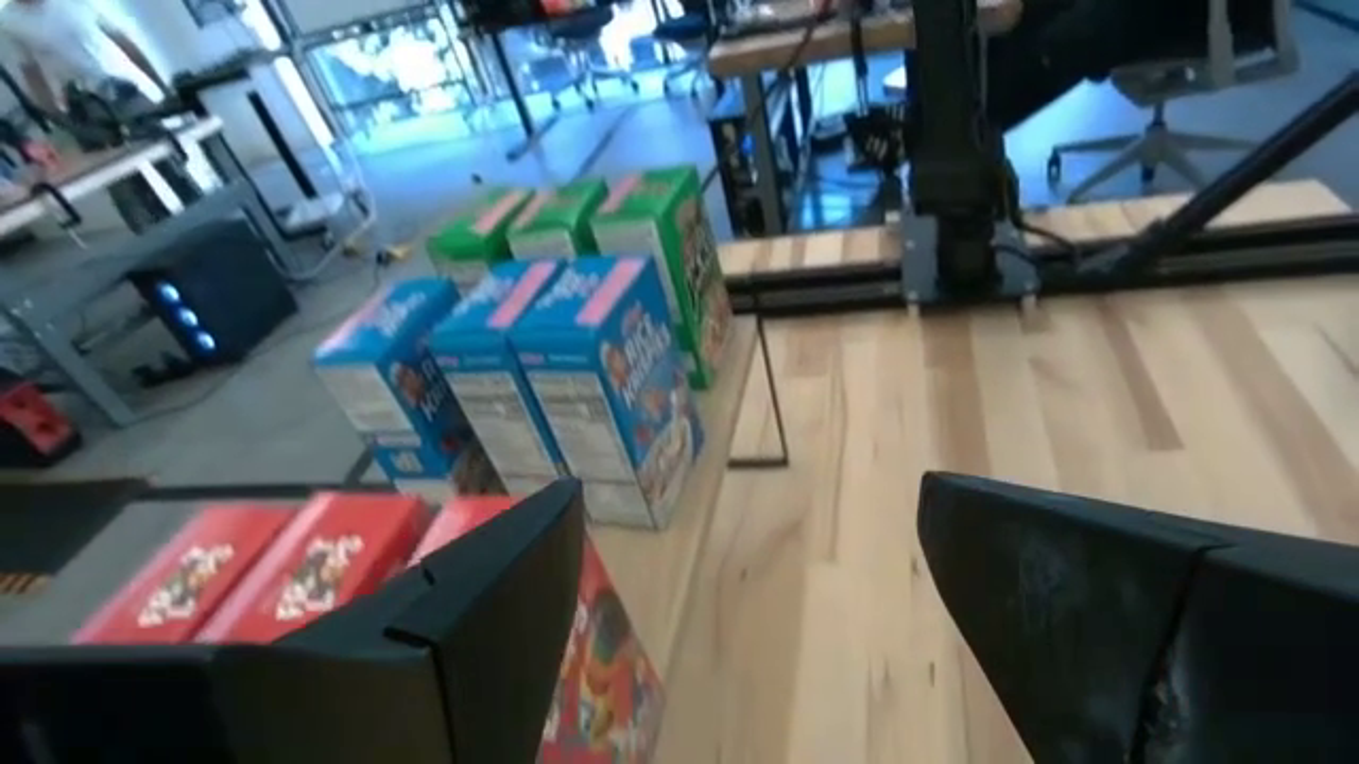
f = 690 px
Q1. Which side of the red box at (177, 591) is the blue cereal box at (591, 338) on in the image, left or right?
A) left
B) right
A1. B

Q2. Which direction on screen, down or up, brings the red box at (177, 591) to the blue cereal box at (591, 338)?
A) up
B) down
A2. A

